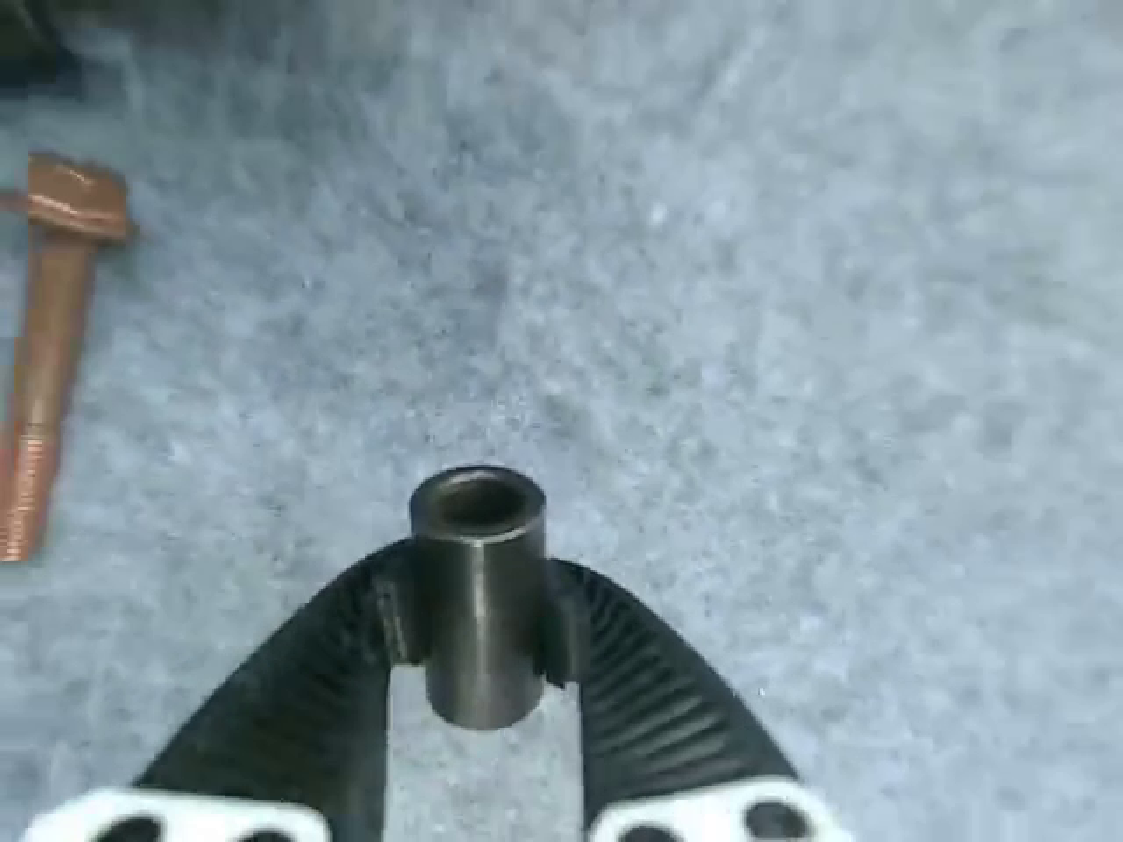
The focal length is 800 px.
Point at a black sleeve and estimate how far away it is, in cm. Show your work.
Location: (479, 599)
Opposite edges: (379, 614), (555, 585)
Size in the image = √((555 - 379)² + (614 - 585)²) = 178 px
Actual size ≈ 2.5 cm
Distance = focal length × actual size / size in the image = 800 × 2.5 / 178 = 11.2 cm
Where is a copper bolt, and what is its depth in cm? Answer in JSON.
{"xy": [50, 335], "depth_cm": 13.2}
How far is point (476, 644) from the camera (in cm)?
11.0
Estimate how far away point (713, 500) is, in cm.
16.1
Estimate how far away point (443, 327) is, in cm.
14.8
